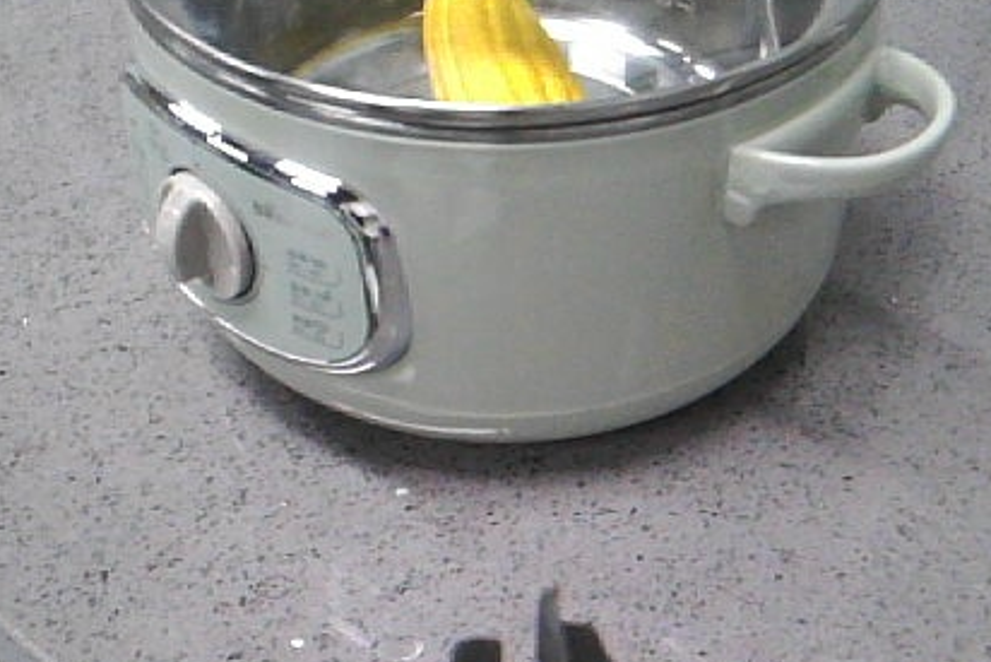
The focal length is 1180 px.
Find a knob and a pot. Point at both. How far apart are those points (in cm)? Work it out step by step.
Knob: pixel (203, 237), depth ~ 34.5 cm
Pot: pixel (475, 270), depth ~ 32.2 cm
Gap in the image plane ~ 8.1 cm
Depth gap = 34.5 - 32.2 = 2.3 cm
Straight-line distance = sqrt(gap in the image plane**2 + depth gap**2) = sqrt(8.1**2 + 2.3**2) = 8.4 cm
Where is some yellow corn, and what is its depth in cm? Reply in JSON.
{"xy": [491, 54], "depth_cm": 40.4}
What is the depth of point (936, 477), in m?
0.394
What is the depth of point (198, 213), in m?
0.340
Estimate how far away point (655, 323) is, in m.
0.349
